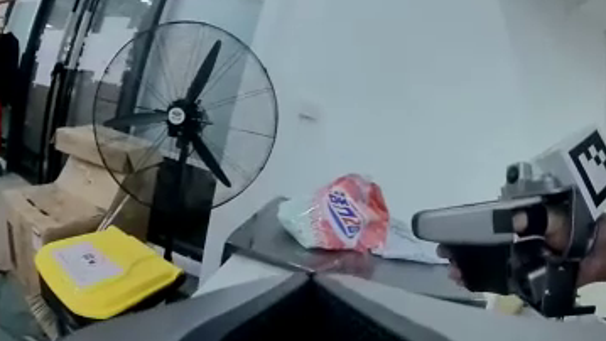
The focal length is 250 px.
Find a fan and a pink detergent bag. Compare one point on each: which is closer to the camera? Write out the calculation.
Fan: pixel (169, 107), depth: about 93.6 cm
Pink detergent bag: pixel (345, 215), depth: about 61.5 cm
Comparison: 61.5 < 93.6
Closer to the camera: pink detergent bag
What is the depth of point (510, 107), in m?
1.143
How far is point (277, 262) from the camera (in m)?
0.498
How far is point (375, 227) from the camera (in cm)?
63.8
